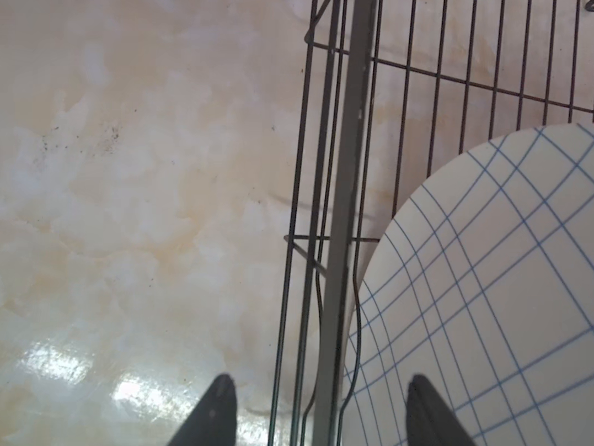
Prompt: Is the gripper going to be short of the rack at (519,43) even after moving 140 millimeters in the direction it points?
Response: yes

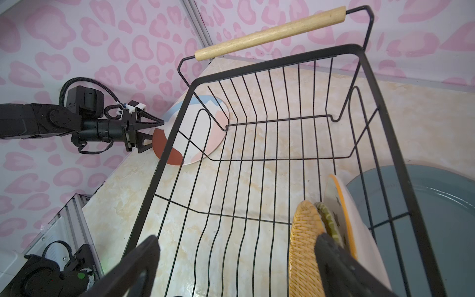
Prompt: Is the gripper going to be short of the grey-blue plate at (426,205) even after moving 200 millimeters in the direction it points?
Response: no

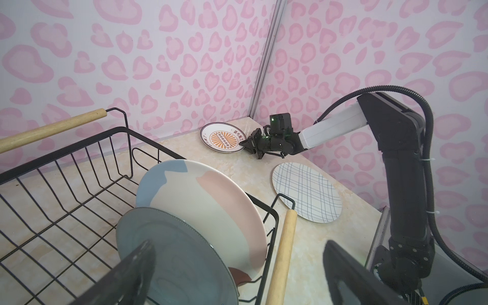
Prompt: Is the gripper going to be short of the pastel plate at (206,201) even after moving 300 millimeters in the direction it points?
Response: no

